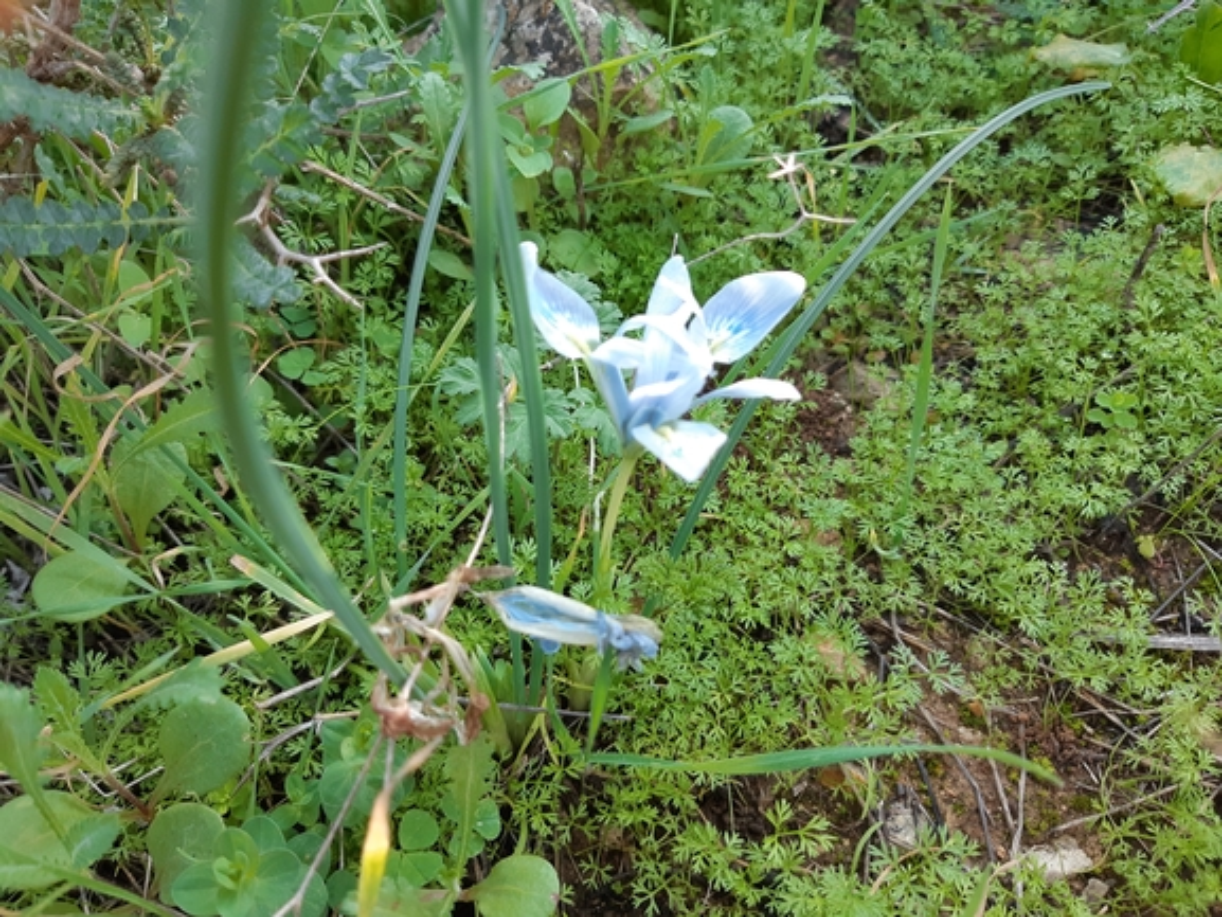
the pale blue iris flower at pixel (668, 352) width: 5.6 centimetres
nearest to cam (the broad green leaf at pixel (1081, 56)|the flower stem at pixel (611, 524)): The flower stem
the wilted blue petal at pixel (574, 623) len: 3.9 centimetres
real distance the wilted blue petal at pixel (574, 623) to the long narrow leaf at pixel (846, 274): 10.9 centimetres
